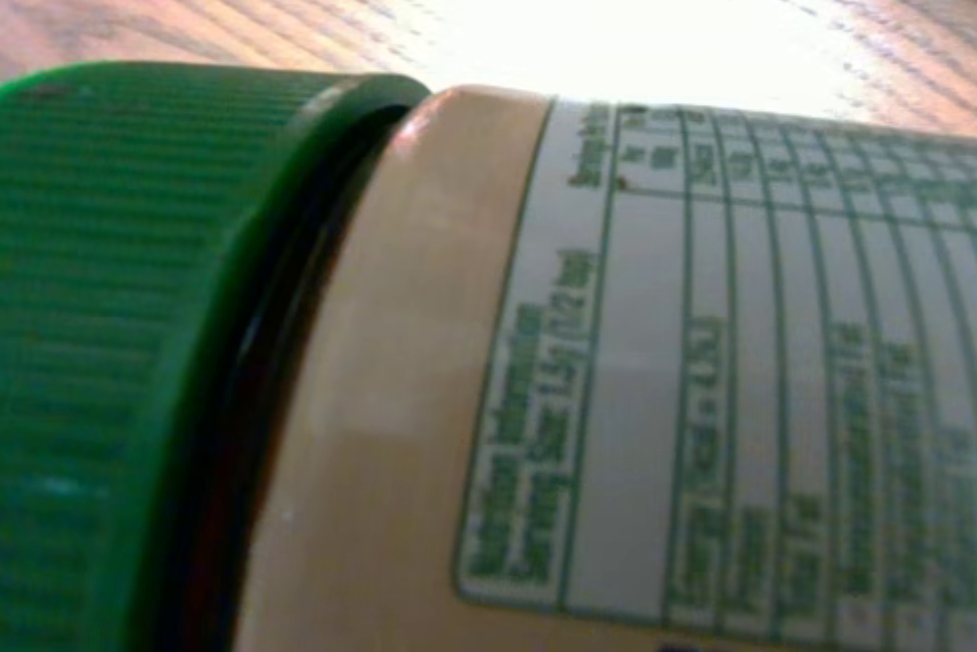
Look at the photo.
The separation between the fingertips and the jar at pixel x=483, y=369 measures 5 cm.
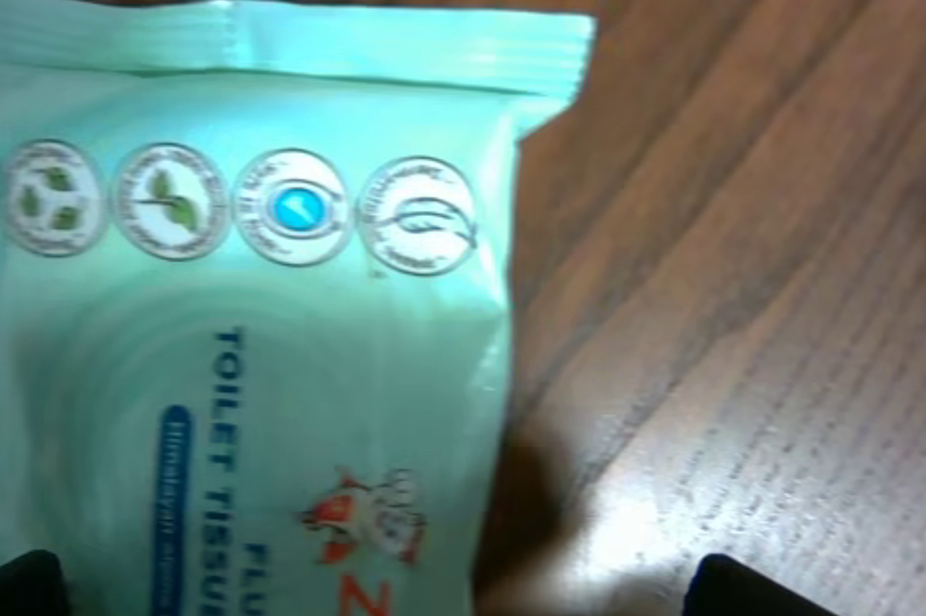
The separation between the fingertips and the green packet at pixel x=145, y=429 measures 4 cm.
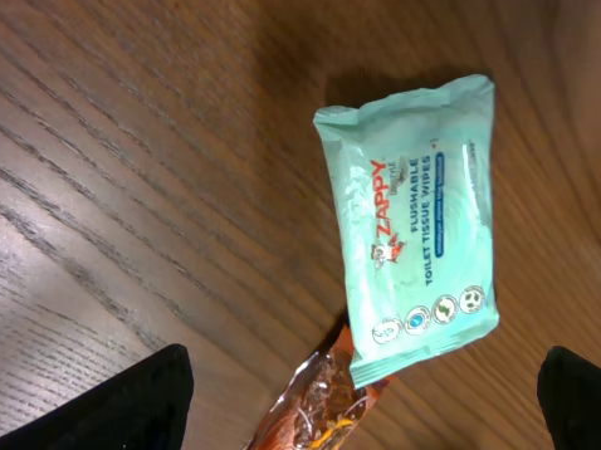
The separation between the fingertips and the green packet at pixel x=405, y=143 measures 9 cm.
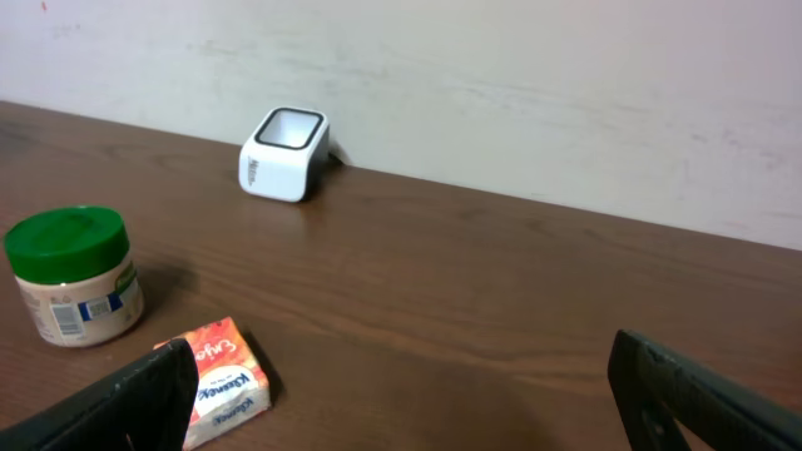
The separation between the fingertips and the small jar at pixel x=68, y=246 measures 26 cm.
